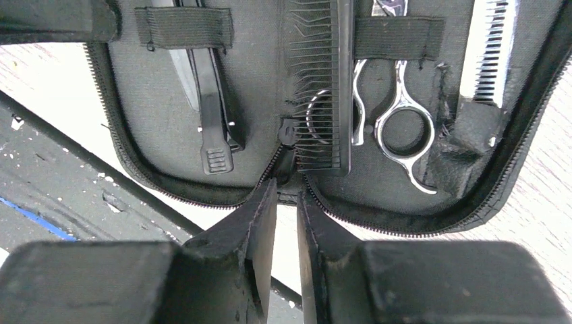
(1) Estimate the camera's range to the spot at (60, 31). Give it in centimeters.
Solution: 10.8 cm
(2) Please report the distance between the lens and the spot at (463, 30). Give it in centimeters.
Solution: 10.9 cm
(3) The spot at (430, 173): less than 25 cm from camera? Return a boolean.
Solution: True
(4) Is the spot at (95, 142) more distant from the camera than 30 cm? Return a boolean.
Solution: False
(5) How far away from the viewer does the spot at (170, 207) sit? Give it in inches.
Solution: 6.9 in
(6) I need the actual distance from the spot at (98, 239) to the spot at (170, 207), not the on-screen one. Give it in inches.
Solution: 2.6 in
